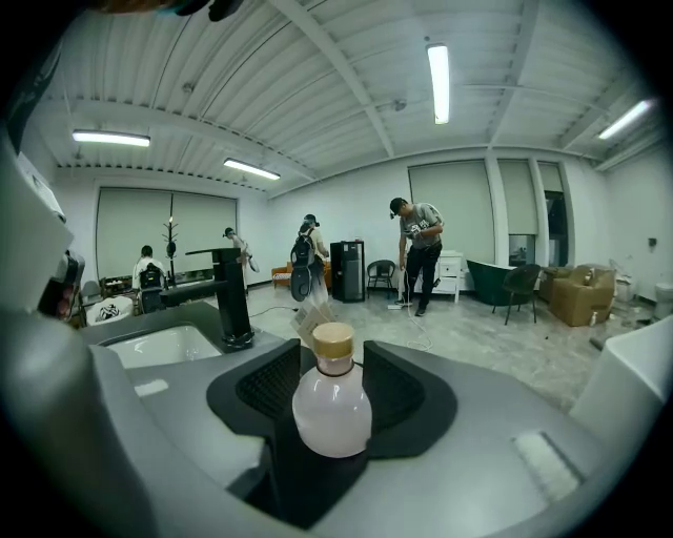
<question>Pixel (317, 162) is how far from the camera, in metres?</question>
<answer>3.115m.</answer>
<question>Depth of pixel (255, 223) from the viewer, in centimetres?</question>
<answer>437.3cm.</answer>
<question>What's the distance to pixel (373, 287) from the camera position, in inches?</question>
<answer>125.0in.</answer>
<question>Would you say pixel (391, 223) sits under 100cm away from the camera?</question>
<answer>No.</answer>
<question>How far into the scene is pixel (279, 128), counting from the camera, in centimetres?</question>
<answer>192.5cm.</answer>
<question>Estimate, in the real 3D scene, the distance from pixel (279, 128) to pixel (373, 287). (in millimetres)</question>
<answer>3295mm.</answer>
